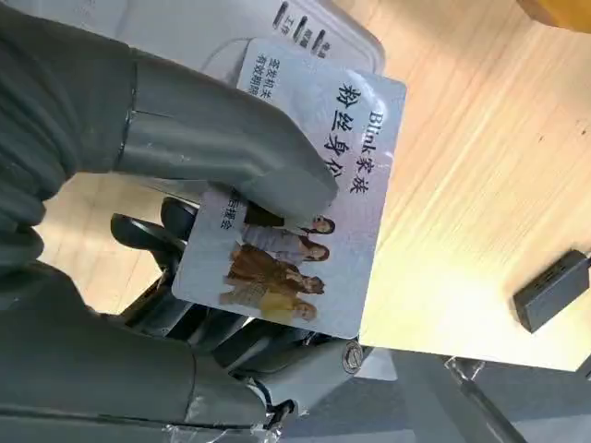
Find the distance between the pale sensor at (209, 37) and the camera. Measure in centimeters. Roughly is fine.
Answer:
Somewhere near 14 cm.
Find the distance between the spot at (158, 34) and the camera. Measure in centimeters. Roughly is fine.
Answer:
Somewhere near 13 cm.
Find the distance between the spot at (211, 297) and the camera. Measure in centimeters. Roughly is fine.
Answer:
Somewhere near 12 cm.
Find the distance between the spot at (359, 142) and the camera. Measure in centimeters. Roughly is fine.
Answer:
Somewhere near 13 cm.
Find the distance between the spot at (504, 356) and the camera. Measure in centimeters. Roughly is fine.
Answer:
Somewhere near 41 cm.
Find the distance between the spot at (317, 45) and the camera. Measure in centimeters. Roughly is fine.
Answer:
Somewhere near 15 cm.
